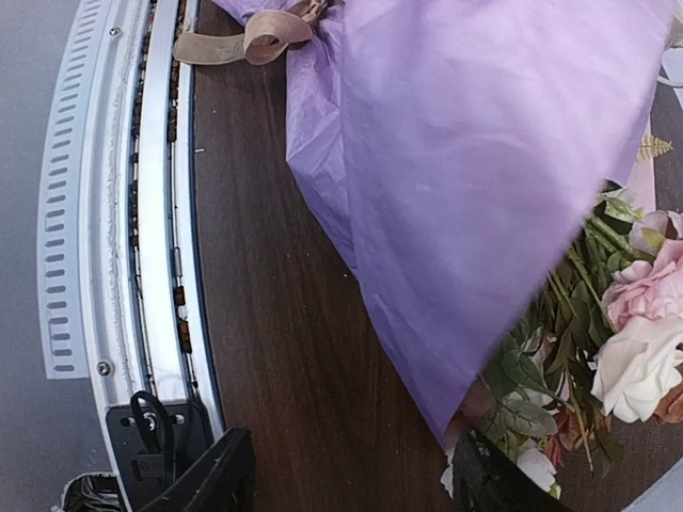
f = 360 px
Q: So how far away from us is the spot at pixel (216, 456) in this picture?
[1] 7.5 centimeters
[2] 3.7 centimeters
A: [1]
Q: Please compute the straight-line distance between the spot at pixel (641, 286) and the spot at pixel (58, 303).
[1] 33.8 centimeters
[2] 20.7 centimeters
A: [1]
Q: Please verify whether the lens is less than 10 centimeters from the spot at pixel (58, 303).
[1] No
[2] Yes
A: [1]
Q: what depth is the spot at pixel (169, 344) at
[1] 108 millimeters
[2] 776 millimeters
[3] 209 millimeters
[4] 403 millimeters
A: [3]
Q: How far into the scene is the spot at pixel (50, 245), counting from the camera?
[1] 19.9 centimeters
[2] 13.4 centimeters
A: [1]
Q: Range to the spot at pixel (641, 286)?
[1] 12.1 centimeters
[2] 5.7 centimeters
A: [1]
